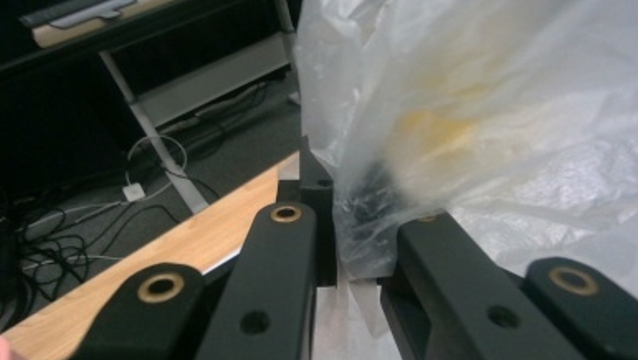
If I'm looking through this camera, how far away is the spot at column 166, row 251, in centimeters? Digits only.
35.7
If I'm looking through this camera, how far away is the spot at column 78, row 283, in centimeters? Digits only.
123.6
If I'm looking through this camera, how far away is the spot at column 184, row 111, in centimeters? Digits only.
155.6
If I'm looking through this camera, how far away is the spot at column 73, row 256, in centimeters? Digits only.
133.4
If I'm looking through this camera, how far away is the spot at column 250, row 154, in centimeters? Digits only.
161.8
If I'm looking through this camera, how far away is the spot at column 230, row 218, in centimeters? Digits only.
37.5
